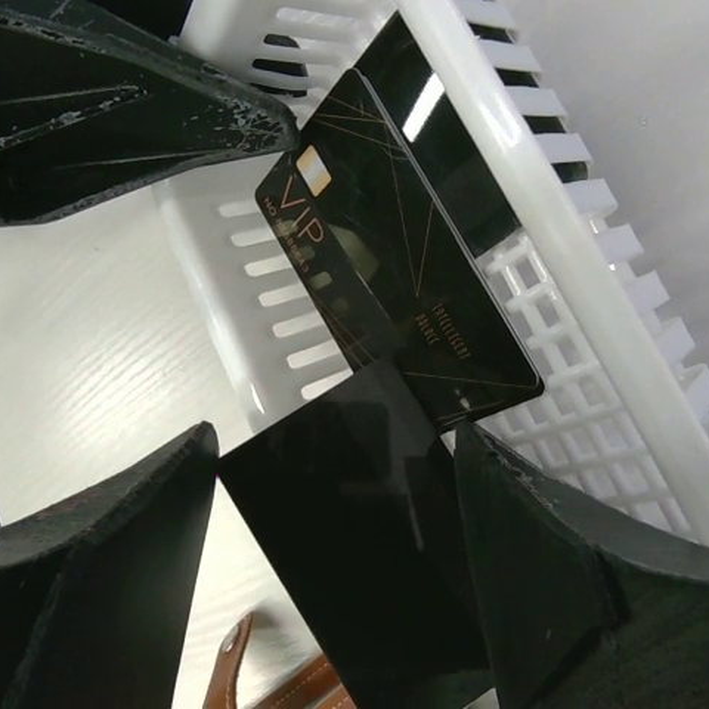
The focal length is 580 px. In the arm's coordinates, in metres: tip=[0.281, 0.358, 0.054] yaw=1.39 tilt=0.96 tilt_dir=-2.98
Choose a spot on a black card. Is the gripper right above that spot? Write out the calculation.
Black card: at (352, 207)
Spot straight below the gripper: (335, 437)
Gap right in the image ≈ 0.006 m
Gap up in the image ≈ 0.058 m
Image right, in the arm's axes = (cos(yaw), sin(yaw)) = (cos(1.39), sin(1.39)) = (0.180, 0.984)
Image up, in the arm's axes = (-sin(yaw), cos(yaw)) = (-0.984, 0.180)
Move = gap right × image right + gap up × image up = 0.006 × (0.180, 0.984) + 0.058 × (-0.984, 0.180) = (-0.056, 0.016) m
Goal = tip + move = (0.281, 0.358) + (-0.056, 0.016) = (0.225, 0.374) m
Distance to move = √((-0.056)² + 0.016²) = 0.058 m
Lined up (within 0.02 m)? 0.058 ≥ 0.02, so no
